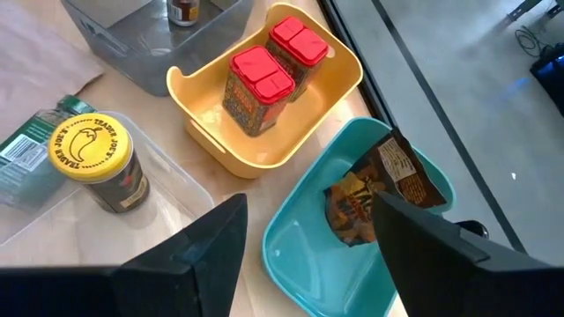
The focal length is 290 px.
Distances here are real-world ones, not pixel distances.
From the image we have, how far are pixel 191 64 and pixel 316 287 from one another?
29.1cm

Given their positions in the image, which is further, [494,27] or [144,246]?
[494,27]

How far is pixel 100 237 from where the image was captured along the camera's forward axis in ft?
0.886

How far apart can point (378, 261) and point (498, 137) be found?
75.27 inches

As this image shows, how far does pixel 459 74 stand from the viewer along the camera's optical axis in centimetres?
190.6

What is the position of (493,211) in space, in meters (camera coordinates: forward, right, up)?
(1.526, 1.144, -0.293)

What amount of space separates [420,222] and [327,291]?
0.261 metres

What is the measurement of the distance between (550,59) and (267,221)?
107.25 inches

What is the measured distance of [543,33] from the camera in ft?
7.954

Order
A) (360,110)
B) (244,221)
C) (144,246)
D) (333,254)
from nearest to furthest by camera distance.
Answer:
(244,221) → (144,246) → (333,254) → (360,110)

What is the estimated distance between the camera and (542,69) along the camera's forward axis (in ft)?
6.806

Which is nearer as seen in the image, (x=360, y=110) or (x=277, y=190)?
(x=277, y=190)

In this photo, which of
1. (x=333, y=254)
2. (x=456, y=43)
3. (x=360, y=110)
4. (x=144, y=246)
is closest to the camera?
(x=144, y=246)

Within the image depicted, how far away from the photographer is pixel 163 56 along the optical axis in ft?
0.935

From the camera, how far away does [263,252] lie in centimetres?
22.8

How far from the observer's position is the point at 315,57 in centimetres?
32.2

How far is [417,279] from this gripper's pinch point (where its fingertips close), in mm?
44

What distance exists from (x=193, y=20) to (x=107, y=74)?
0.134 meters

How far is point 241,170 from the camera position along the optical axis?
0.285 metres

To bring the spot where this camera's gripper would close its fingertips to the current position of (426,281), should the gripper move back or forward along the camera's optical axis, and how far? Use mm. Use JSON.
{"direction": "back", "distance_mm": 36}

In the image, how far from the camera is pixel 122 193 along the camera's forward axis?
9.24 inches

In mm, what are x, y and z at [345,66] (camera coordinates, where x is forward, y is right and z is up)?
(360, 80, 115)

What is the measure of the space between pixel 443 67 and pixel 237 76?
2.018 m

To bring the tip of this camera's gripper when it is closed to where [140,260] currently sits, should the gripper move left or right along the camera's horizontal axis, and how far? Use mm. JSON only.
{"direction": "left", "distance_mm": 39}

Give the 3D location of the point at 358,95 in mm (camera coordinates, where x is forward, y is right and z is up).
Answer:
(434, 116, 94)

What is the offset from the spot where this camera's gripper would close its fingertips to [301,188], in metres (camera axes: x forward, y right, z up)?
(0.208, 0.012, -0.016)
